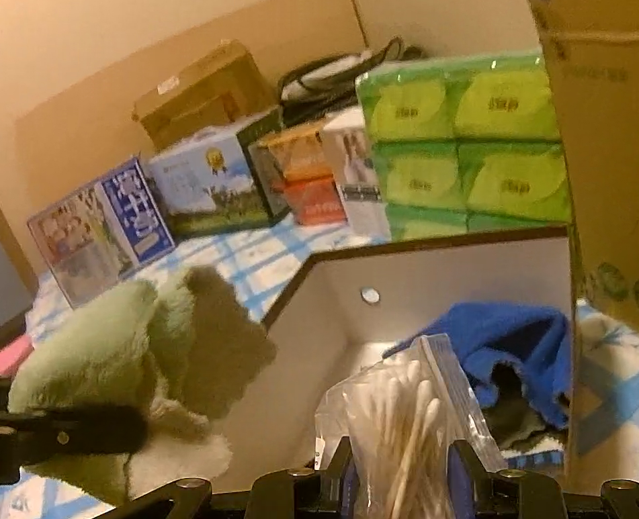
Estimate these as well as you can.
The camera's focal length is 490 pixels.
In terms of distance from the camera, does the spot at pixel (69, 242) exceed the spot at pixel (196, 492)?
Yes

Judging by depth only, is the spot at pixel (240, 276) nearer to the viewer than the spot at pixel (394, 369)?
No

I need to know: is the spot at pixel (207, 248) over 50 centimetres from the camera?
Yes

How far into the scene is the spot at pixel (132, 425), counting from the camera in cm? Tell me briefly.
I'd estimate 19.3 centimetres.

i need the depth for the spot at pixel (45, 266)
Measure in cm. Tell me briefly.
Roughly 179.4 centimetres from the viewpoint.

